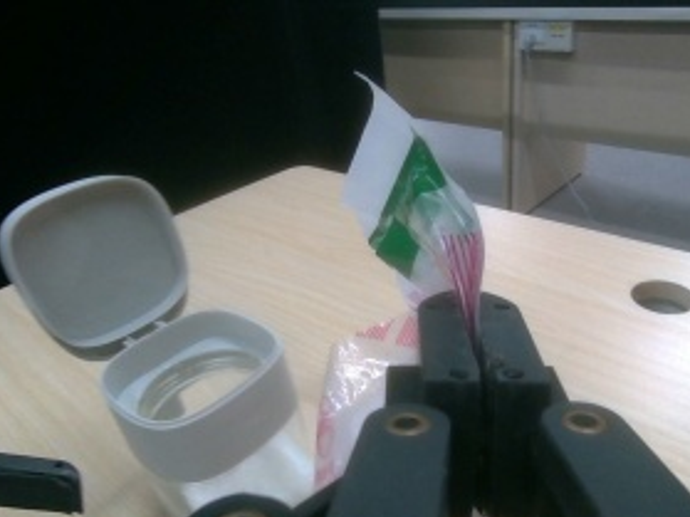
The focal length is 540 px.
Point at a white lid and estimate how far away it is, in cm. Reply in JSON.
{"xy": [90, 251], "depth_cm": 24.9}
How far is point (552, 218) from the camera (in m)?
2.00
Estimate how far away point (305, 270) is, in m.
0.52
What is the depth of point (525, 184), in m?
1.95
